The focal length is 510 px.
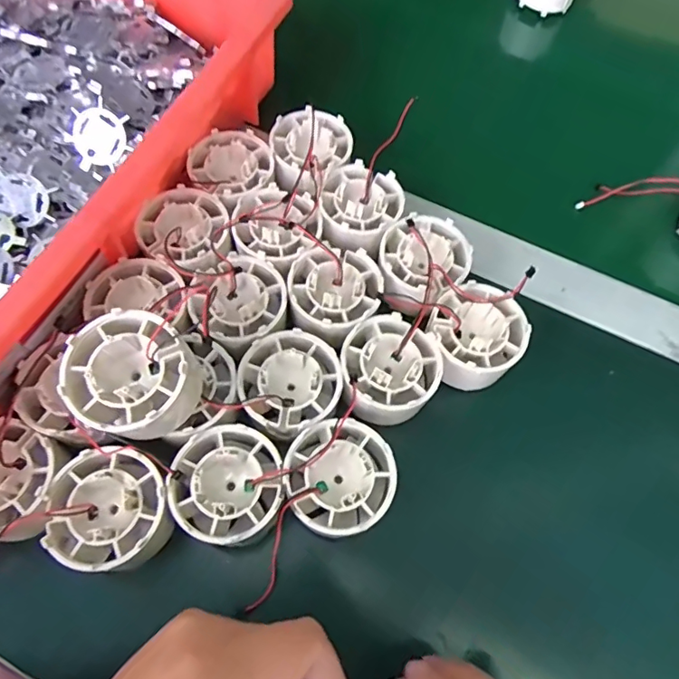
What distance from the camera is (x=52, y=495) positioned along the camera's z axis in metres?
0.23

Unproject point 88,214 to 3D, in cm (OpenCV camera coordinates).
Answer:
(-11.7, -5.8, 23.8)

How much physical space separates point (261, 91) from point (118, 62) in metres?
0.10

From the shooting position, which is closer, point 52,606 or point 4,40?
point 52,606

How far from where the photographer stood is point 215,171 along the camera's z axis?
320mm

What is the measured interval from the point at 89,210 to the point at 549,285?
26.9cm

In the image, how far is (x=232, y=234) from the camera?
0.29 meters

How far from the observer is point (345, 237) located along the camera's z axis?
0.30 meters

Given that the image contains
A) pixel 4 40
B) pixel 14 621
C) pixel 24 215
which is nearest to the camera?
pixel 14 621

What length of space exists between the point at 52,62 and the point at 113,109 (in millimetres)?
57

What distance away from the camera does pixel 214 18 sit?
37.2 centimetres

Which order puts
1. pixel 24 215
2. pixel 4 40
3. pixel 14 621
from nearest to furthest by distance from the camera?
1. pixel 14 621
2. pixel 24 215
3. pixel 4 40

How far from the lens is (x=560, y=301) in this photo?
0.33 meters

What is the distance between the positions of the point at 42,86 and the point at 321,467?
12.09 inches

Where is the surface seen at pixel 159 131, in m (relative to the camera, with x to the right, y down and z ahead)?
(-0.092, -0.106, 0.262)

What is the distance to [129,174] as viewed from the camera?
24.9cm

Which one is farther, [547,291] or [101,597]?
[547,291]

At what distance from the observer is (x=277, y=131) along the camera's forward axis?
0.33m

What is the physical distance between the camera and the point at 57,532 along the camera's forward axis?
226 mm

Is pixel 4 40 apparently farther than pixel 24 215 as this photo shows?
Yes

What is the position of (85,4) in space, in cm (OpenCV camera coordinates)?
(-17.7, -23.4, 35.9)

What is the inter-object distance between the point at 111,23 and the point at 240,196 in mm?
162

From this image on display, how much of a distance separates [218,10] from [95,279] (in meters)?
0.23
